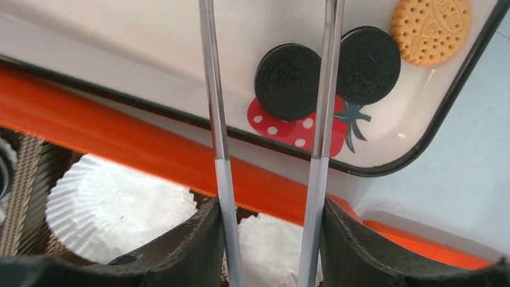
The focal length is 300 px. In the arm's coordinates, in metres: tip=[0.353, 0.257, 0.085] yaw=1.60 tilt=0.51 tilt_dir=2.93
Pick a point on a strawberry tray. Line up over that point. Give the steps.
Strawberry tray: pixel (117, 50)
Going straight down, the gripper lands at: (259, 154)
Gap right in the picture: about -0.081 m
Gap up in the picture: about 0.069 m
Picture right, in the arm's axes = (cos(yaw), sin(yaw)) = (cos(1.60), sin(1.60)) = (-0.029, 1.000)
Picture up, in the arm's axes = (-sin(yaw), cos(yaw)) = (-1.000, -0.029)
Move = gap right * picture right + gap up * picture up = -0.081 * (-0.029, 1.000) + 0.069 * (-1.000, -0.029) = (-0.067, -0.083) m
Goal = tip + move = (0.353, 0.257) + (-0.067, -0.083) = (0.286, 0.174) m
Length of the move = sqrt((-0.067)^2 + (-0.083)^2) = 0.107 m
Lined up already (within 0.02 m)? 0.107 >= 0.02, so no
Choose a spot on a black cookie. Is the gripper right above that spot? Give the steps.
Black cookie: pixel (369, 63)
Going straight down, the gripper lands at: (259, 154)
Gap right in the picture: about 0.068 m
Gap up in the picture: about 0.061 m
Picture right, in the arm's axes = (cos(yaw), sin(yaw)) = (cos(1.60), sin(1.60)) = (-0.029, 1.000)
Picture up, in the arm's axes = (-sin(yaw), cos(yaw)) = (-1.000, -0.029)
Move = gap right * picture right + gap up * picture up = 0.068 * (-0.029, 1.000) + 0.061 * (-1.000, -0.029) = (-0.063, 0.066) m
Goal = tip + move = (0.353, 0.257) + (-0.063, 0.066) = (0.290, 0.323) m
Length of the move = sqrt((-0.063)^2 + 0.066^2) = 0.091 m
Lined up (within 0.02 m)? 0.091 >= 0.02, so no
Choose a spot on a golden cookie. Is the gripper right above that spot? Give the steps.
Golden cookie: pixel (431, 22)
Going straight down, the gripper lands at: (259, 154)
Gap right in the picture: about 0.105 m
Gap up in the picture: about 0.085 m
Picture right, in the arm's axes = (cos(yaw), sin(yaw)) = (cos(1.60), sin(1.60)) = (-0.029, 1.000)
Picture up, in the arm's axes = (-sin(yaw), cos(yaw)) = (-1.000, -0.029)
Move = gap right * picture right + gap up * picture up = 0.105 * (-0.029, 1.000) + 0.085 * (-1.000, -0.029) = (-0.088, 0.103) m
Goal = tip + move = (0.353, 0.257) + (-0.088, 0.103) = (0.265, 0.360) m
Length of the move = sqrt((-0.088)^2 + 0.103^2) = 0.135 m
Lined up (within 0.02 m)? 0.135 >= 0.02, so no
